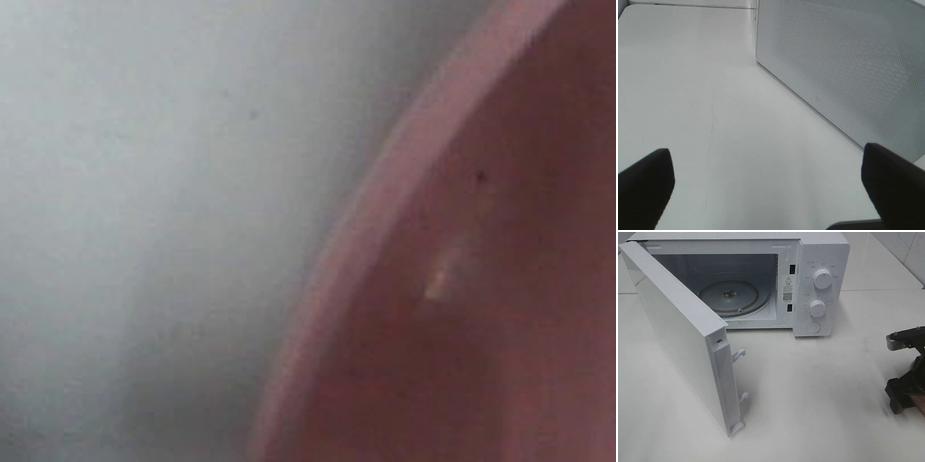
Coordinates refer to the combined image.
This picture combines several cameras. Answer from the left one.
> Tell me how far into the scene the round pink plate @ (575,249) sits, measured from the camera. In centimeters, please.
12.9cm.
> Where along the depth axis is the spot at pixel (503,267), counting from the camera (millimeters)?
128mm.
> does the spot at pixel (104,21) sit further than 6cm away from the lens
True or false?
True.
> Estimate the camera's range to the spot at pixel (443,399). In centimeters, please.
12.9cm.
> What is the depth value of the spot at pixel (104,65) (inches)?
4.7in.
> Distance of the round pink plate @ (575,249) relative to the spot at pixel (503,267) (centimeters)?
0.8cm.
